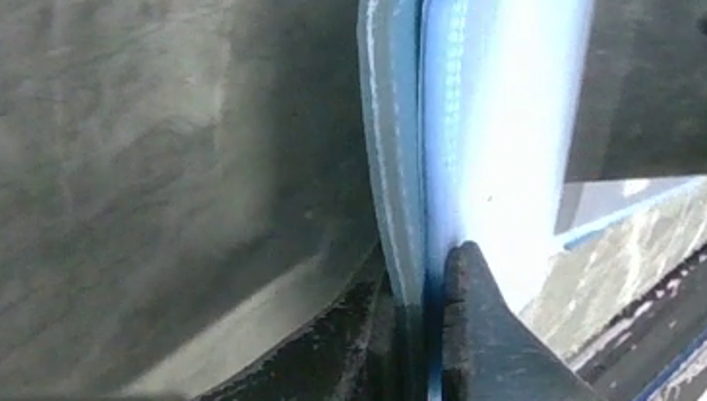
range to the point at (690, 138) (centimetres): 18.9
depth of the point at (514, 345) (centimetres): 9.4
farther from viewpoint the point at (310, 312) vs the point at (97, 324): point at (310, 312)
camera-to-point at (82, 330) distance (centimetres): 12.9
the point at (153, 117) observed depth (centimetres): 11.9
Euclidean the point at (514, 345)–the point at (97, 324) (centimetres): 6.6
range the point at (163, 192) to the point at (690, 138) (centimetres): 12.4
